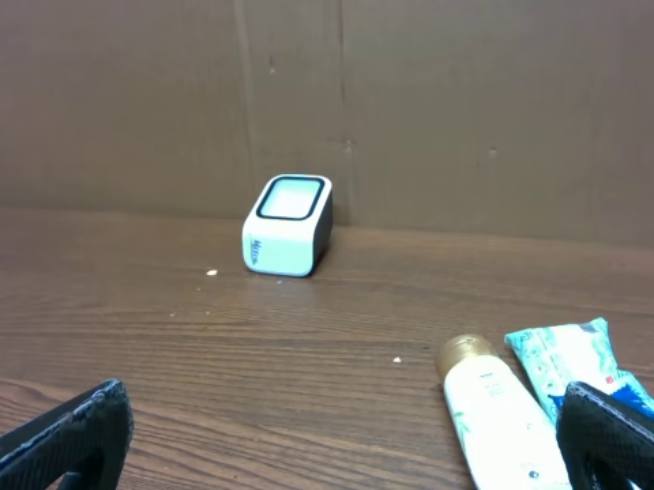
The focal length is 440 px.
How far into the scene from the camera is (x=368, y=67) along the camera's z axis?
55.9 cm

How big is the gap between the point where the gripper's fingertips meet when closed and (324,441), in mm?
240

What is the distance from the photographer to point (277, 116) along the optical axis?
0.624 meters

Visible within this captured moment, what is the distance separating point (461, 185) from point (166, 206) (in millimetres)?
477

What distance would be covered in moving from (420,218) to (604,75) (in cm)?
27.6

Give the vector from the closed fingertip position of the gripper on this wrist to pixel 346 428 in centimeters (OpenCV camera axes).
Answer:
(1.2, 9.9, 22.6)

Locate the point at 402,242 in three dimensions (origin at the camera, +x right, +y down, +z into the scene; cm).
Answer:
(10.2, -0.3, 59.2)

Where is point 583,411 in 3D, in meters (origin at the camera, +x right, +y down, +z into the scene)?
(0.050, 0.032, 0.084)

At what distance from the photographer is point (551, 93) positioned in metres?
0.508

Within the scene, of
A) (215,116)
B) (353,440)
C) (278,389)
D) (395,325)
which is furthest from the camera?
(215,116)

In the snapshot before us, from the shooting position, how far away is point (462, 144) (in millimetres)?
564

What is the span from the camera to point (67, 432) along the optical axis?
0.247 ft

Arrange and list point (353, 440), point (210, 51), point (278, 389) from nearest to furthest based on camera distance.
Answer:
point (353, 440) → point (278, 389) → point (210, 51)

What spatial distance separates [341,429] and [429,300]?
0.623 ft

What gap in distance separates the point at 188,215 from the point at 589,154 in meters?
0.593

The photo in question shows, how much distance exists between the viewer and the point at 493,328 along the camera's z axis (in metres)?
0.413

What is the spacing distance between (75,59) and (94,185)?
206 mm

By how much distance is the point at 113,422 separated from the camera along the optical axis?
9.0 centimetres

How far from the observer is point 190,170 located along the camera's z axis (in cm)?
70.7

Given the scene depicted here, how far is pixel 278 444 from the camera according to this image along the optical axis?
31.2 cm

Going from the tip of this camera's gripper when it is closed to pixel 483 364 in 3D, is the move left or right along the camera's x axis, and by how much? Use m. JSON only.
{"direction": "right", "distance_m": 0.106}

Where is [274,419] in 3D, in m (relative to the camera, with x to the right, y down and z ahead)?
(-0.039, 0.131, 0.332)

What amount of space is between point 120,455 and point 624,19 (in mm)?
588

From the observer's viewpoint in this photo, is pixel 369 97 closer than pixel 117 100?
Yes

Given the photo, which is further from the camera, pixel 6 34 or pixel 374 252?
pixel 6 34

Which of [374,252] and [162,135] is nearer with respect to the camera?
[374,252]

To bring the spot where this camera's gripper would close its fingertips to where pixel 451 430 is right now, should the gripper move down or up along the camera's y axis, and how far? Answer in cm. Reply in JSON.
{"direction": "down", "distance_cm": 9.8}
